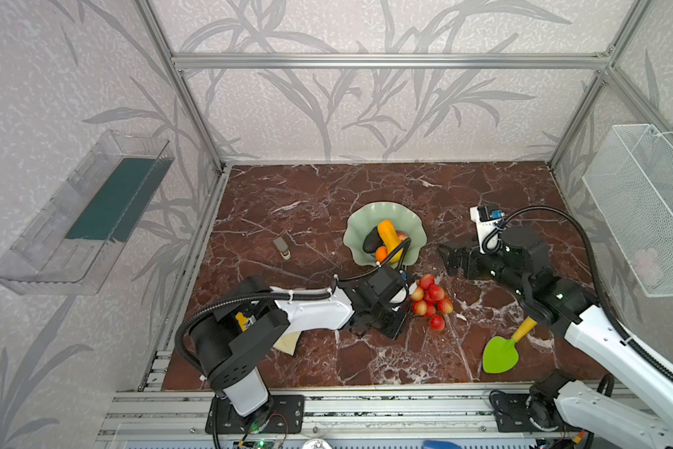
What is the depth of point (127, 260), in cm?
83.0
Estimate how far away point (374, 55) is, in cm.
97.0
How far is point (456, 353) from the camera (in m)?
0.84
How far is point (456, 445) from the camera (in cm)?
71.8
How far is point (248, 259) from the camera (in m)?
1.00
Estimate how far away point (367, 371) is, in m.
0.81
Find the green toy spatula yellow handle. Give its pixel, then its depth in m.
(500, 355), 0.834 m
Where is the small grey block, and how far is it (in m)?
(282, 246), 0.986 m
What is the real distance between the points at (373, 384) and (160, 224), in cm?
69.4
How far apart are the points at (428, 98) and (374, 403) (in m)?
0.84
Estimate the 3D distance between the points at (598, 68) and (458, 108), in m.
0.39
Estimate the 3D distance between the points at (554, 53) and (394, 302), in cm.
80.1
